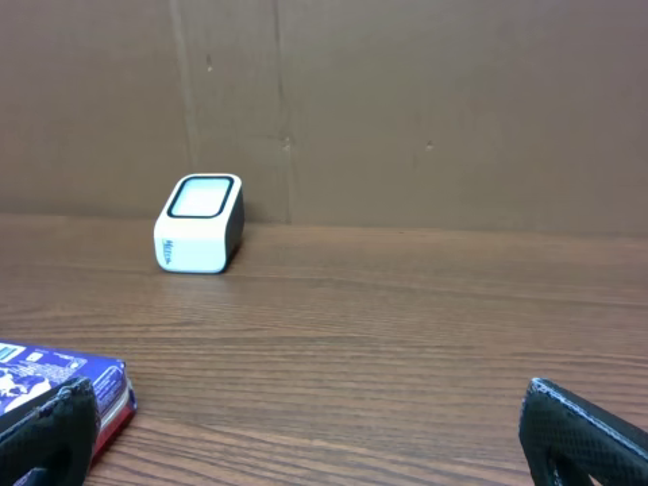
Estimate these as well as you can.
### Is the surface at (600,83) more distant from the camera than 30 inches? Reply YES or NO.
NO

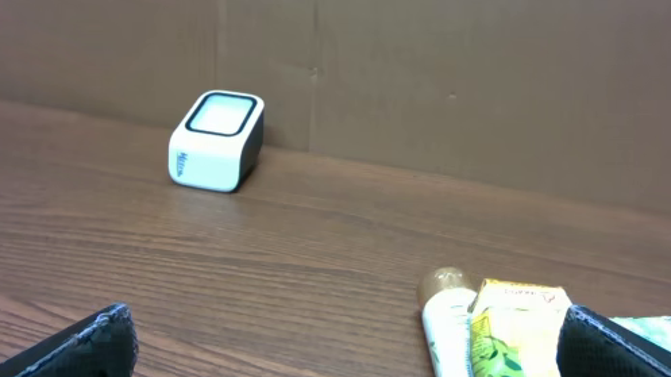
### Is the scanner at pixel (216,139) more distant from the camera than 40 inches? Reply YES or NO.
NO

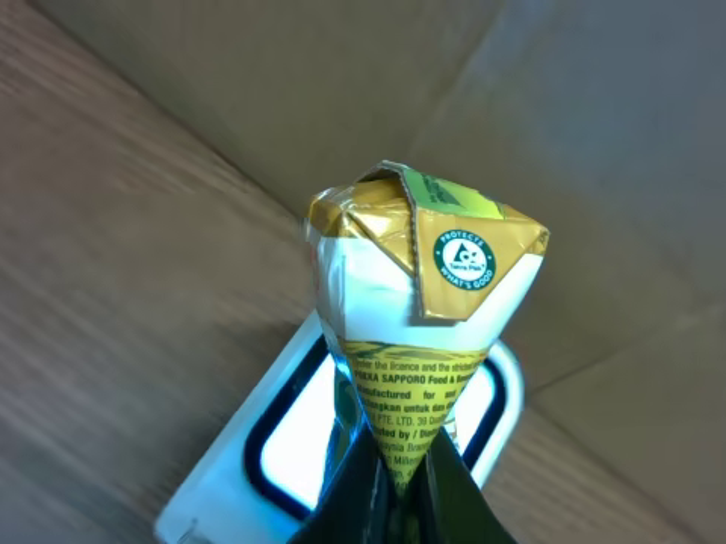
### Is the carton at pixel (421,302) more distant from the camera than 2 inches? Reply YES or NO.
YES

